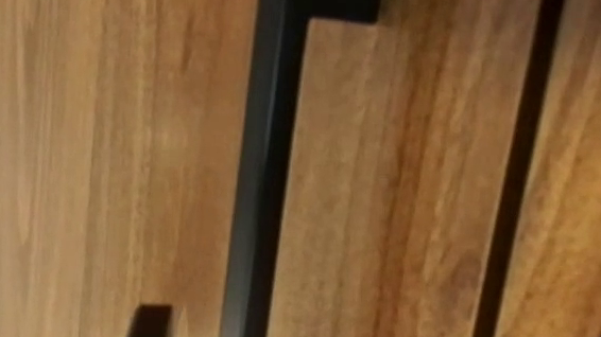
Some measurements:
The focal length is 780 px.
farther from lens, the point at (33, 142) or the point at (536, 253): point at (33, 142)
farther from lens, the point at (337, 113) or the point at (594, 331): point at (337, 113)
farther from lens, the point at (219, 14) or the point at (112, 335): point at (112, 335)
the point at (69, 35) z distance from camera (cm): 33.2
